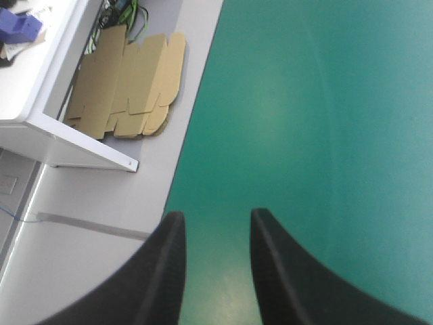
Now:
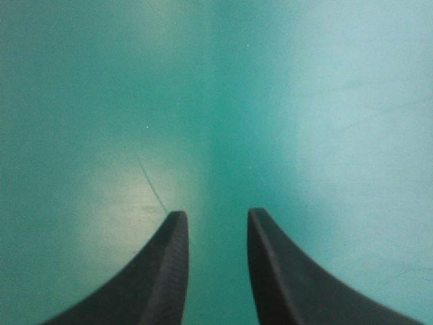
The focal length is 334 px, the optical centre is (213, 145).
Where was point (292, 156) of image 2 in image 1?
[407, 275]
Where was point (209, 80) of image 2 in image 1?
[337, 206]
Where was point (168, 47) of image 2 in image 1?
[307, 179]
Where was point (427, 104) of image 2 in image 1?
out of view
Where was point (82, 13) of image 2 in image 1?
[248, 153]
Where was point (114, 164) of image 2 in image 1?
hidden
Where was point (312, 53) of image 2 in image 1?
[422, 196]
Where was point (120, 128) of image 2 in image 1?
hidden
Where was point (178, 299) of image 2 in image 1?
on the gripper
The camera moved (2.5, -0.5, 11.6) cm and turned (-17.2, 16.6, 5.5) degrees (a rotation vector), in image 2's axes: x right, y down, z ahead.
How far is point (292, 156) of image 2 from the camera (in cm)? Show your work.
In image 1: (407, 275)
Lens distortion: small
Without the rotation = (407, 275) rotated by (17.2, -16.6, -5.5) degrees = (291, 149)
Disparity in y = 149 − 156 = -7 px, too small to triangulate
Depth by eye ≈ 23.1 cm
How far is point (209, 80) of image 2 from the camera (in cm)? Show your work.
In image 1: (337, 206)
Lens distortion: small
Without the rotation = (337, 206) rotated by (17.2, -16.6, -5.5) degrees = (234, 97)
Disparity in x = 234 − 209 = 25 px
Pixels from centre = 234 − 213 = 21 px
Depth = (focal length × move right − pixels from centre × move ahead) / disparity = (334 × 2.5 − 21 × 11.6) / 25 = (835 − 243.6) / 25 = 591.4 / 25 = 23.7 cm
